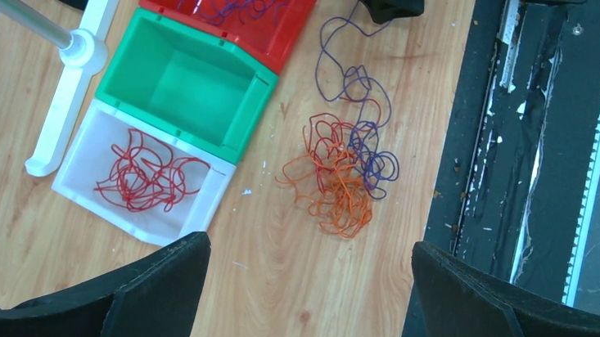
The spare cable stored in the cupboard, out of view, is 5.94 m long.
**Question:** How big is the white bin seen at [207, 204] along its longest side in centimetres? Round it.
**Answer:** 19 cm

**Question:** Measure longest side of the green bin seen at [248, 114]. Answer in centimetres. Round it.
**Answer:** 19 cm

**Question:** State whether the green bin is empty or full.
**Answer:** Empty

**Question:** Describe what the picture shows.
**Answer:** A wooden table seen from above holds red, green and white bins beside a tangled pile of red, orange and purple strings, with dark gripper fingers at the bottom edge.

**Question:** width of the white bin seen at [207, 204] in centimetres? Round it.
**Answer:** 12 cm

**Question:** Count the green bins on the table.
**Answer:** One

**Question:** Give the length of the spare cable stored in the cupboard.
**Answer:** The spare cable is 5.94 m long.

